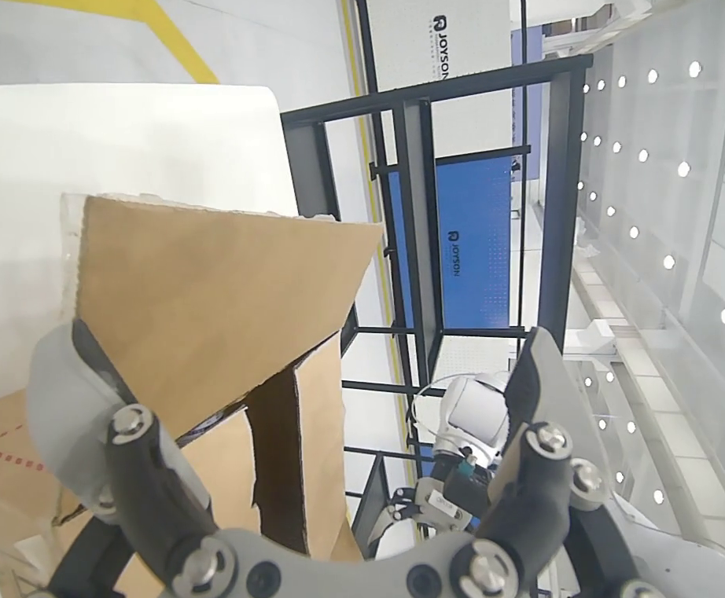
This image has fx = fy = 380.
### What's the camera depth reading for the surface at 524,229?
Roughly 2.88m

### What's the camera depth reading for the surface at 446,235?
Roughly 3.04m

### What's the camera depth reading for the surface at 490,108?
Roughly 2.57m

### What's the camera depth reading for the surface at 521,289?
Roughly 3.16m

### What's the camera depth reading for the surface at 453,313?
Roughly 3.34m

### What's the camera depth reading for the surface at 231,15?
Roughly 1.41m

